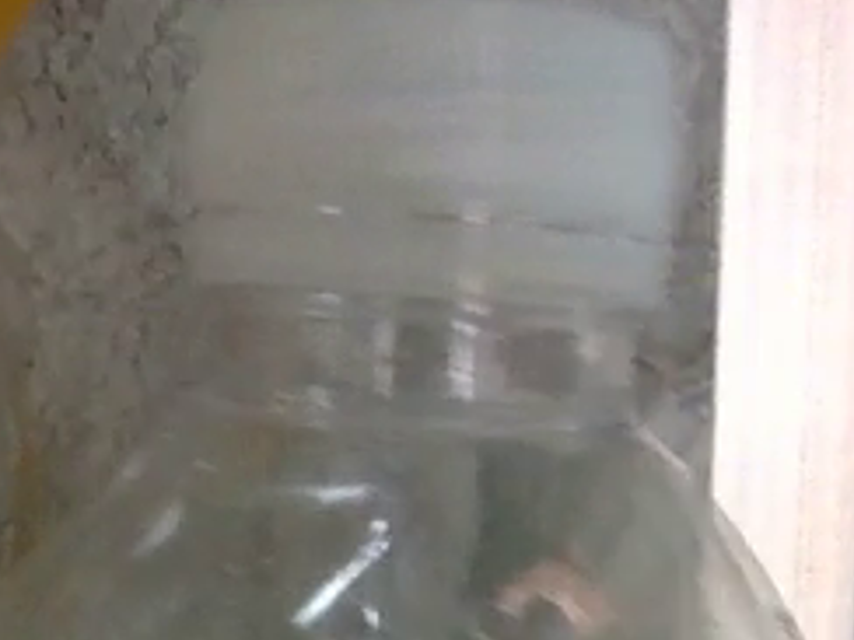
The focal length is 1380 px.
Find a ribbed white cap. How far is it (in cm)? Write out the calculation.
Position in the image: (393, 141)
Opposite edges: (188, 126), (680, 157)
Apparent size = sqrt((680 - 188)^2 + (157 - 126)^2) = 493 px
Actual size: about 4.5 cm
Distance = focal length * actual size / apparent size = 1380 * 4.5 / 493 = 12.6 cm
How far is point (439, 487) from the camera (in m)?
0.121
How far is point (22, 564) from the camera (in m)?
0.130
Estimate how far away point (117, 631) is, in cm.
11.2
